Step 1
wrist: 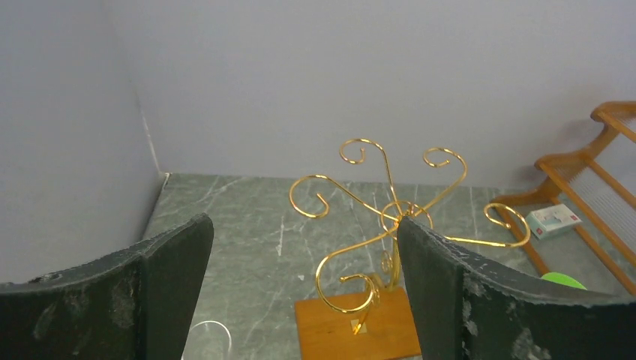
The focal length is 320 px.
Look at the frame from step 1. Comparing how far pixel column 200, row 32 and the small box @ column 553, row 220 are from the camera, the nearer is pixel column 200, row 32.
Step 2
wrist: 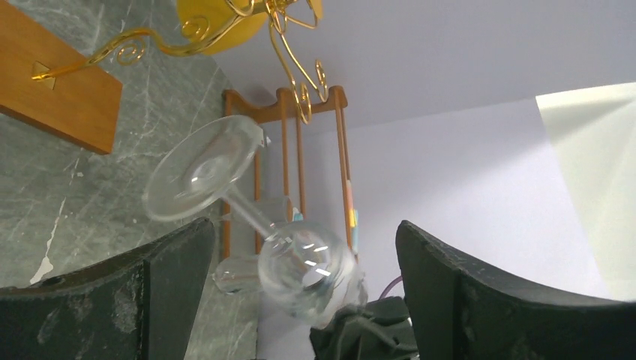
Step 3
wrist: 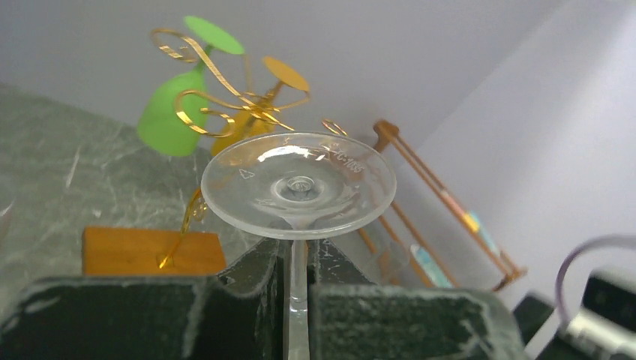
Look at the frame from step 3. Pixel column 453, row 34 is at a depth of 83.2 cm.
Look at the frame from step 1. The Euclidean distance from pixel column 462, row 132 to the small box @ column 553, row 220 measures 29.2 cm.
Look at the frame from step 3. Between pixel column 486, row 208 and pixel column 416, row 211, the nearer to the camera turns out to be pixel column 486, row 208.
